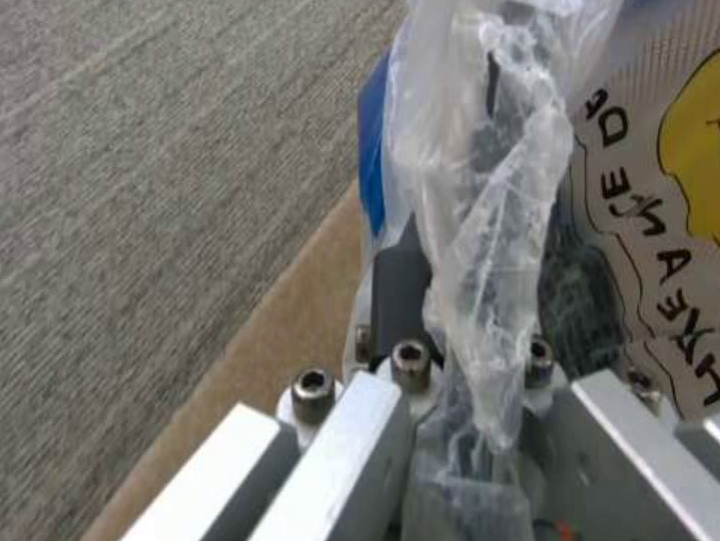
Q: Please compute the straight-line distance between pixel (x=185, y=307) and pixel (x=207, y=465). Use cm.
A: About 35.9 centimeters, straight-line.
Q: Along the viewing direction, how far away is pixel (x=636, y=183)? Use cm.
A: It's roughly 21.3 centimeters from the lens.
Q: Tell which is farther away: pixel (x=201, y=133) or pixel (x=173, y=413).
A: I'd go with pixel (x=201, y=133).
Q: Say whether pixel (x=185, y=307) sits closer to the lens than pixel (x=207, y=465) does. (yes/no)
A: No.
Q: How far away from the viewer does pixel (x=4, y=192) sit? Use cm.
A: Depth: 42.1 centimeters.
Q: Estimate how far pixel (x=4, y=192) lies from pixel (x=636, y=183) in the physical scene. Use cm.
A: ~47.3 centimeters
